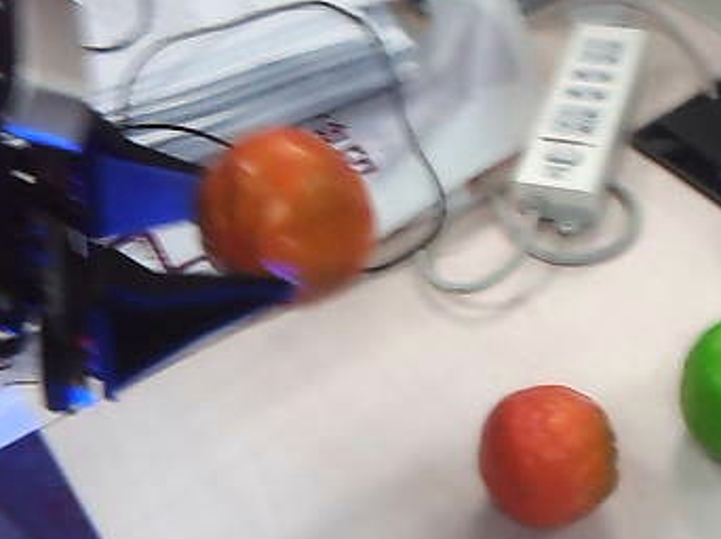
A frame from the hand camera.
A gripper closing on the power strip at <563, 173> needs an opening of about 6.1 centimeters.
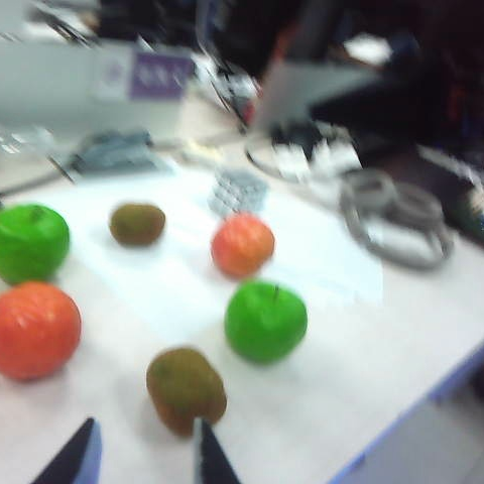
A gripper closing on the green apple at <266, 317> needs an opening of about 7.3 centimeters.
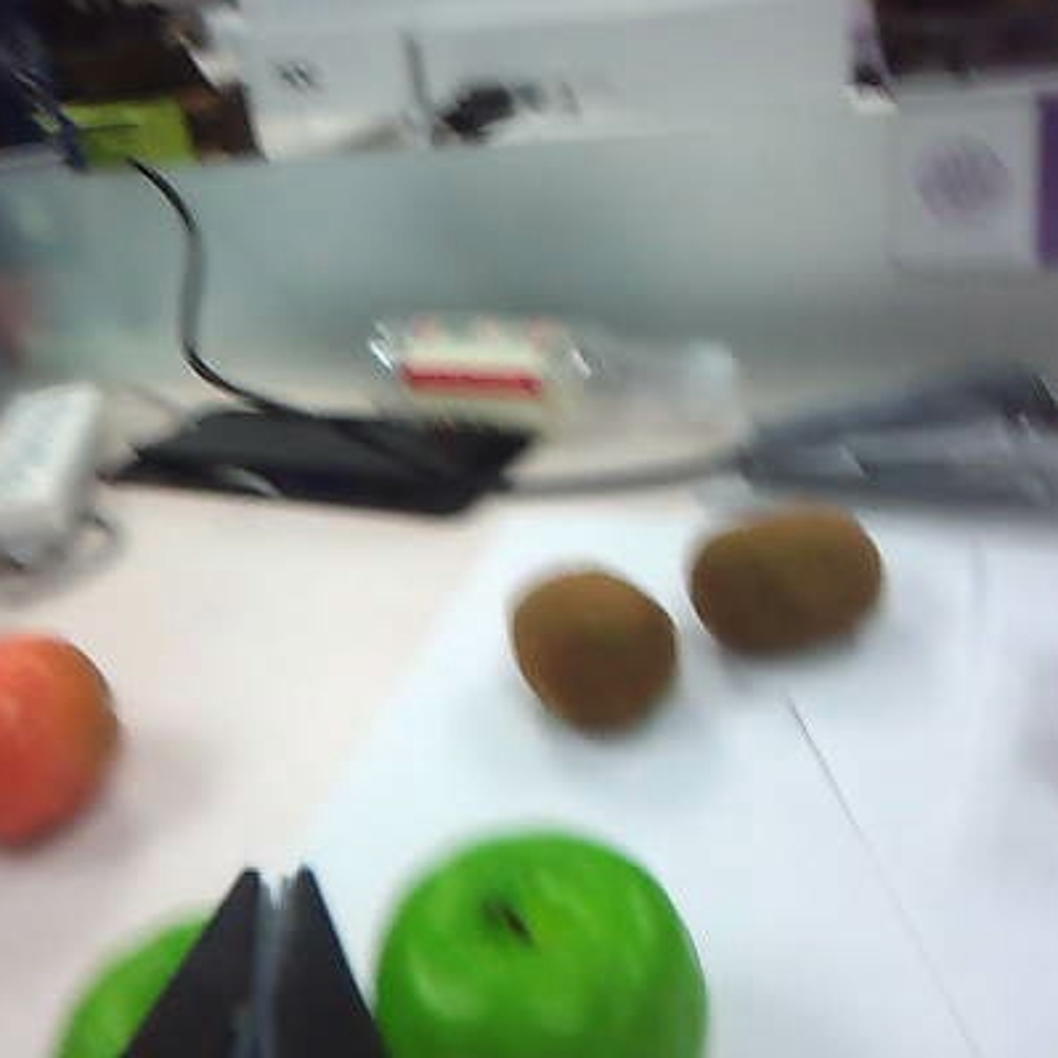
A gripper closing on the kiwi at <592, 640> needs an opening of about 6.0 centimeters.
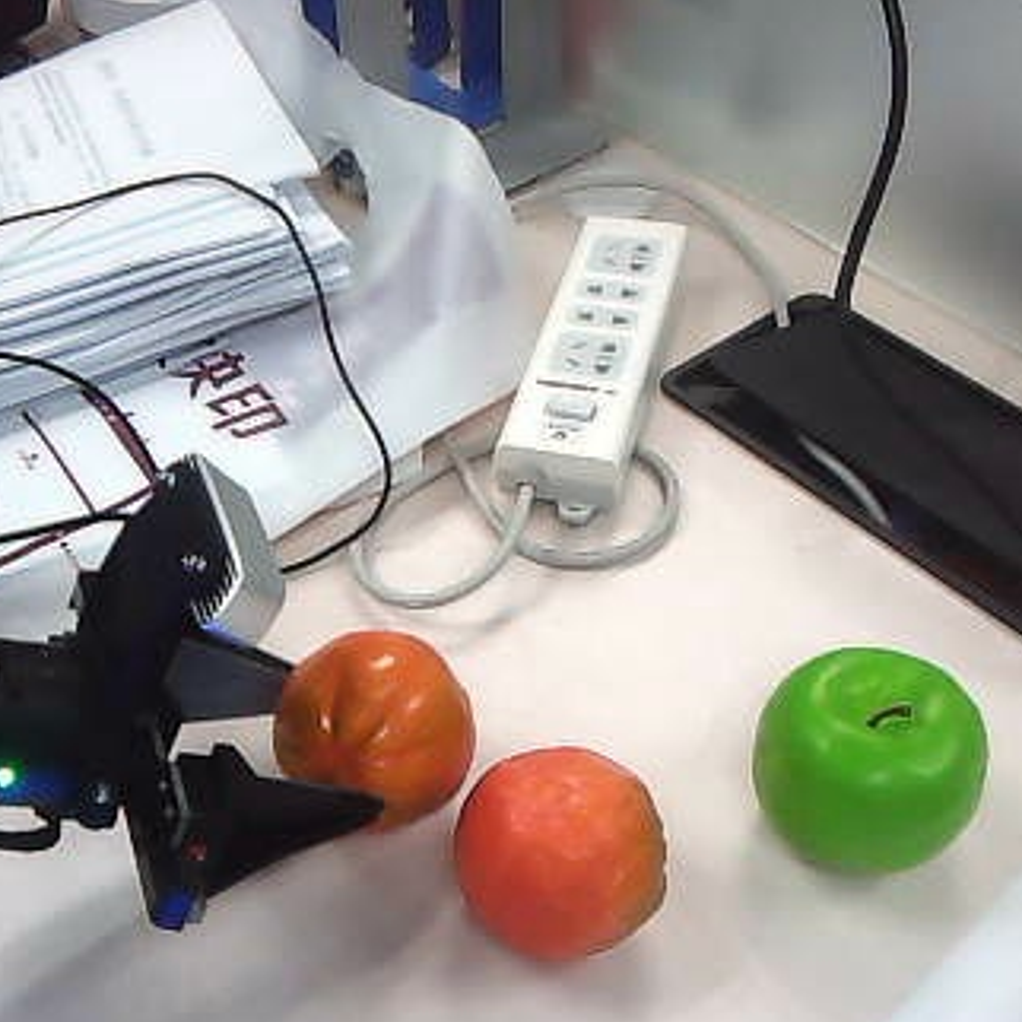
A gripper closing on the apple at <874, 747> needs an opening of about 7.8 centimeters.
